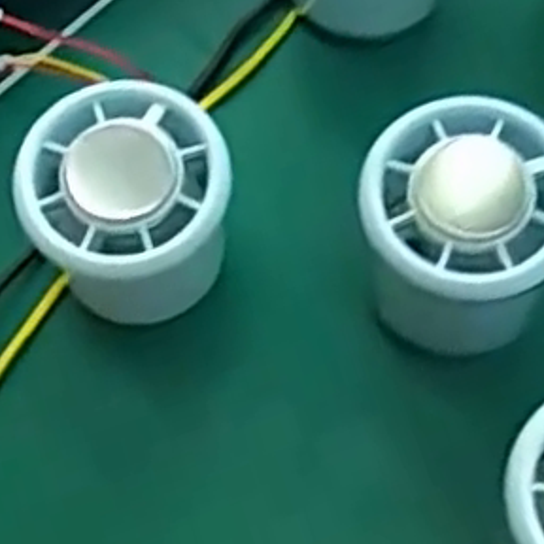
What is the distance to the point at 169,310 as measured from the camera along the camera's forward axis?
35.7 centimetres

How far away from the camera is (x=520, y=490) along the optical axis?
278mm

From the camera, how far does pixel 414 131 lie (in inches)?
12.18

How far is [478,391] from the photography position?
0.340 meters

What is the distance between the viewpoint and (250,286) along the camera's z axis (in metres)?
0.355

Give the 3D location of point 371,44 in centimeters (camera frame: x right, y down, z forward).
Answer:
(3.3, -7.5, 38.6)

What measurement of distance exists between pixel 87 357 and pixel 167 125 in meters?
0.079

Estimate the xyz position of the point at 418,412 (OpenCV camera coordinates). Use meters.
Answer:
(0.042, 0.040, 0.342)

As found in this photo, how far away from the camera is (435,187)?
0.305m

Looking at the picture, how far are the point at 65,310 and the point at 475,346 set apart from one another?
12.3cm

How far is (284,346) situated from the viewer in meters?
0.349

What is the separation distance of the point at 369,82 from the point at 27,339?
0.136 m

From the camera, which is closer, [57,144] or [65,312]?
[57,144]

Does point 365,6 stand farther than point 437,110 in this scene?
Yes

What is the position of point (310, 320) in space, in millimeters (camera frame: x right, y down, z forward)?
(11, 14, 349)

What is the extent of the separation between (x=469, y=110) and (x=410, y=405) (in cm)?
8.8

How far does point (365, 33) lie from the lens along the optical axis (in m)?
0.386

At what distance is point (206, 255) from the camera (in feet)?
1.163

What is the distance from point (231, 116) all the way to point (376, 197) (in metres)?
0.091

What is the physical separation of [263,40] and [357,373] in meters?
0.118

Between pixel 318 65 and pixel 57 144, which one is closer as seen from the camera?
pixel 57 144
